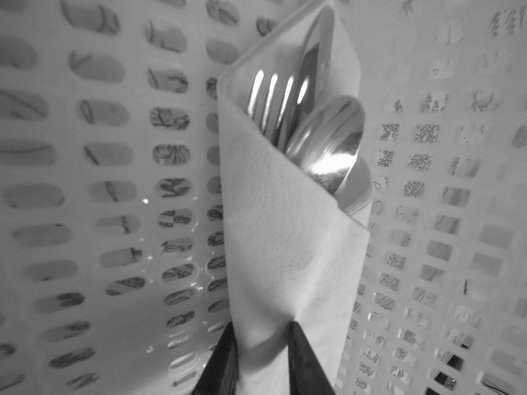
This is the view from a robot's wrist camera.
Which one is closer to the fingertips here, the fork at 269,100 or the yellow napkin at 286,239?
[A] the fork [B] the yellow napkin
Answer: B
